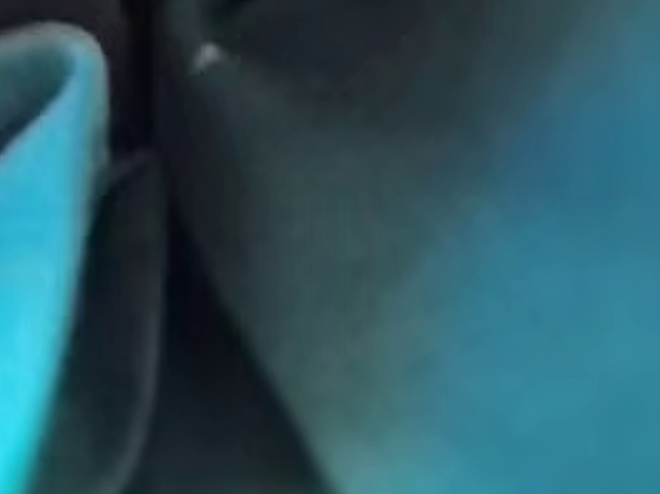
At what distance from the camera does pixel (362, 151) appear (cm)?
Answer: 8.3 centimetres
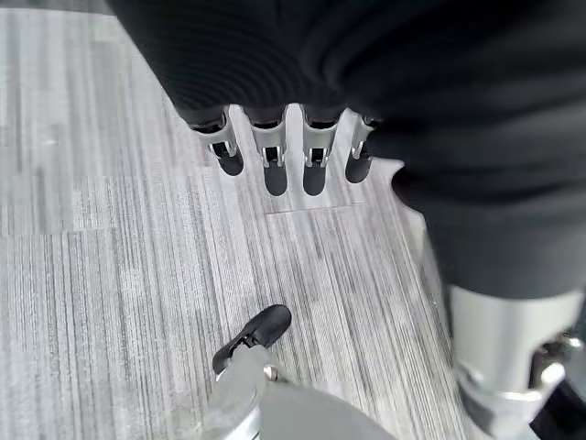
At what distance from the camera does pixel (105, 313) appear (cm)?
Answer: 49.0 centimetres
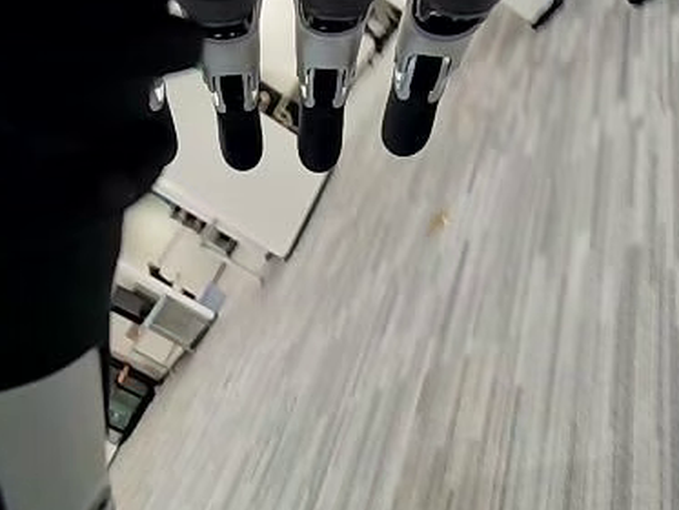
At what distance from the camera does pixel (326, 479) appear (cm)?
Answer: 142.3 centimetres
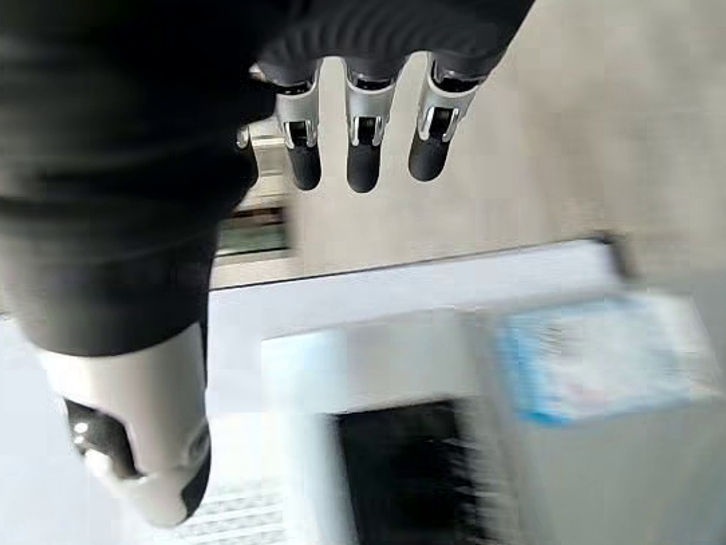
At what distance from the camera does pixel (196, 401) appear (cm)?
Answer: 8.7 centimetres
